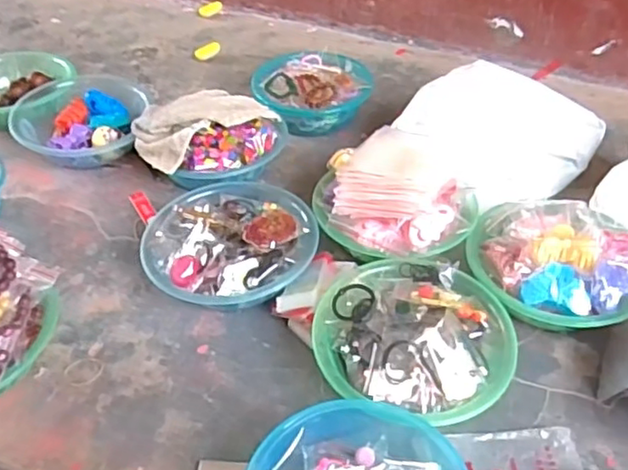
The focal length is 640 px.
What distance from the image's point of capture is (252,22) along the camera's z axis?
5.258 feet

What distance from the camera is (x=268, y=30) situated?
1575 mm

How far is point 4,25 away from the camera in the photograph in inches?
62.22

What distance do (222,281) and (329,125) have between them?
468 millimetres

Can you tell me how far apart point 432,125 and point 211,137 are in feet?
1.18

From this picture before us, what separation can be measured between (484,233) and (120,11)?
3.858 feet

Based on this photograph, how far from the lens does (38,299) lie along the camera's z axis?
780 mm

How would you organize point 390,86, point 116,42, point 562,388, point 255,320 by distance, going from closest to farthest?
point 562,388, point 255,320, point 390,86, point 116,42

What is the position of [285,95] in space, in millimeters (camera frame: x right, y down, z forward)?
(-53, -256, 1175)

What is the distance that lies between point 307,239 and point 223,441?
11.72 inches

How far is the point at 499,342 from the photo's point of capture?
2.496 feet

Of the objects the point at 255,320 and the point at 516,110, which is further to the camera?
the point at 516,110

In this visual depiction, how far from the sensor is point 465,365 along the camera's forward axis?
0.73m

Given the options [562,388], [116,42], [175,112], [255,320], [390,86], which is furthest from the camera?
[116,42]

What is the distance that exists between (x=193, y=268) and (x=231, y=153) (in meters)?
0.24

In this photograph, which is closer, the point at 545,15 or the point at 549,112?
the point at 549,112

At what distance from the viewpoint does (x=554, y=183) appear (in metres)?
1.09

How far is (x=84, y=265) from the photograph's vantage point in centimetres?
95.1

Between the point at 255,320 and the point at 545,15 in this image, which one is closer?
the point at 255,320

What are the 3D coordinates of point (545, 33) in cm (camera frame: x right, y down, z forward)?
(49.6, -43.3, 136.4)

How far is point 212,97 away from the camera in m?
1.11

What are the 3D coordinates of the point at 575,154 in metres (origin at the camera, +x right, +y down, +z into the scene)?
(0.456, -0.140, 1.106)

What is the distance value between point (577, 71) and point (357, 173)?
764 mm
